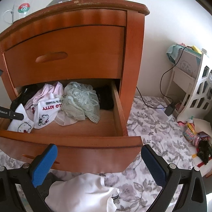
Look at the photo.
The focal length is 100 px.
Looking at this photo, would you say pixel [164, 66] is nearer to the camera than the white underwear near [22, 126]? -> No
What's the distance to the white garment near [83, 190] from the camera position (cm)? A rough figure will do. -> 20 cm
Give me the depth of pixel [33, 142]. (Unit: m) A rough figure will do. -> 0.11 m
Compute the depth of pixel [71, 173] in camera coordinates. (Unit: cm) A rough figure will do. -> 29 cm
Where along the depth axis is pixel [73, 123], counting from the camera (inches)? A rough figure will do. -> 10 in
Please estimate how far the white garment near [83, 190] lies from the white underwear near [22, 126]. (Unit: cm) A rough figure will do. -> 25 cm
